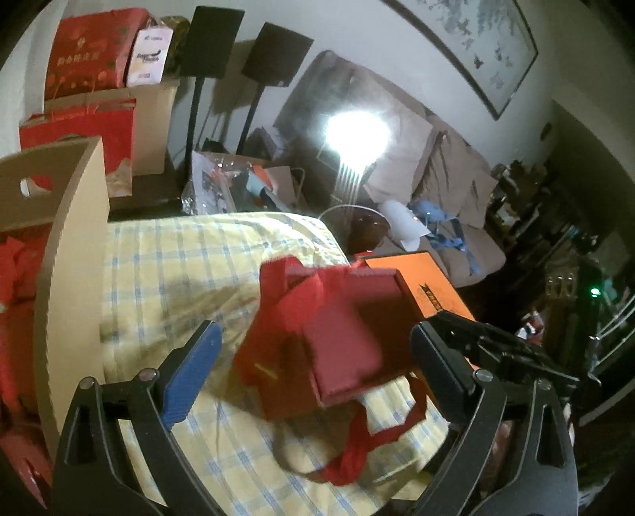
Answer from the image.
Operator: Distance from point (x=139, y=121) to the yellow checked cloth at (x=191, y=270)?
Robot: roughly 18.7 in
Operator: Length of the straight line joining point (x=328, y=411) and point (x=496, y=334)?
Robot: roughly 7.4 in
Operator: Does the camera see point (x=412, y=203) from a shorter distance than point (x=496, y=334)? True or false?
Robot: false
